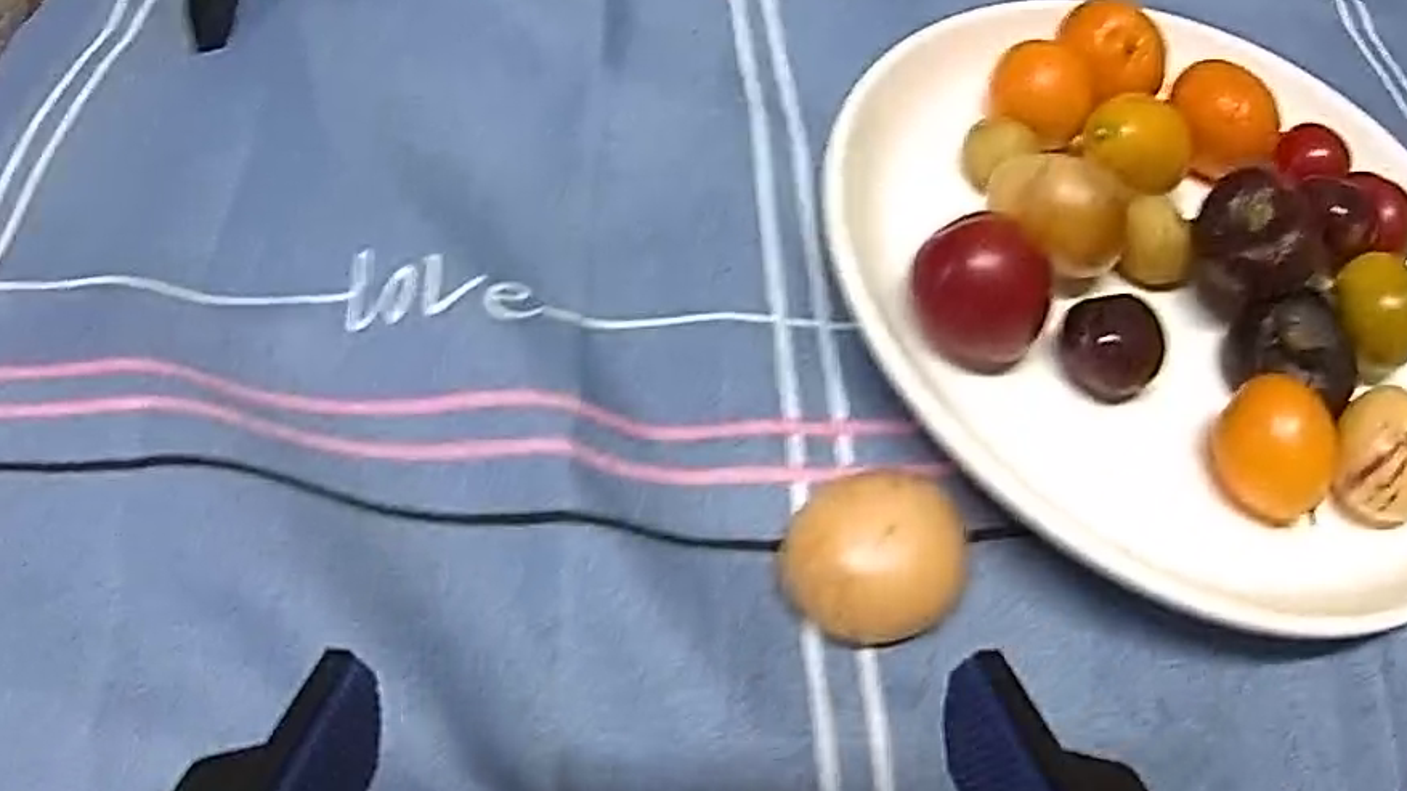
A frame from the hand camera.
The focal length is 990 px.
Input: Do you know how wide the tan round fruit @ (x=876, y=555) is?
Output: 4.5cm
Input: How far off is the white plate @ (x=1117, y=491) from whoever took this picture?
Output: 24.8cm
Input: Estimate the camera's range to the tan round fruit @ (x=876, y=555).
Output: 22.3cm
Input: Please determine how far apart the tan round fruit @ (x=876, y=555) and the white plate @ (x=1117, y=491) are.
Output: 8.0cm
